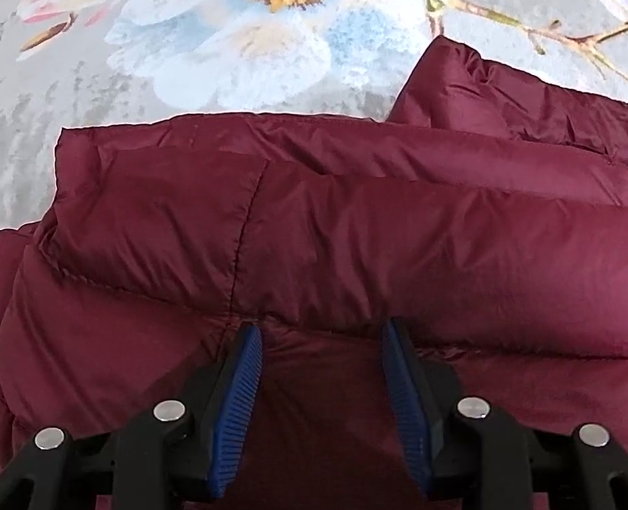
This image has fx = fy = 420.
Q: Depth of the spot at pixel <11, 412> from the viewer? [inches] Return JSON.
A: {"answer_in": 4.5}
Q: Tell me the distance from the viewpoint to the spot at pixel <1, 23>. [inches] Return JSON.
A: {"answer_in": 10.4}
Q: What's the depth to the spot at pixel <102, 273>? [inches] Return JSON.
A: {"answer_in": 5.1}
Q: Compute the depth of the spot at pixel <613, 176> in camera coordinates. [inches] Return JSON.
A: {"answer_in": 5.2}
